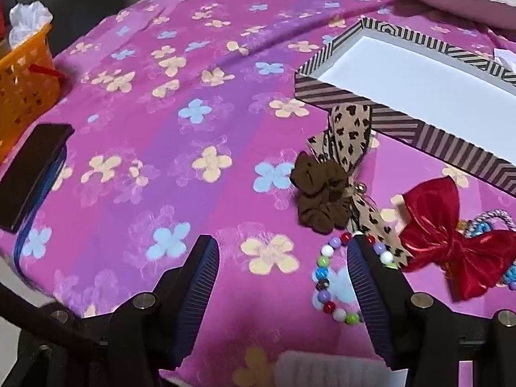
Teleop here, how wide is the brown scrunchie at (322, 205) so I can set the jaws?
Around 39mm across.

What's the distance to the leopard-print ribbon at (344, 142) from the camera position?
Depth: 243mm.

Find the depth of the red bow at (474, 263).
About 190mm.

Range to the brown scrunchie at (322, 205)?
It's about 237mm away.

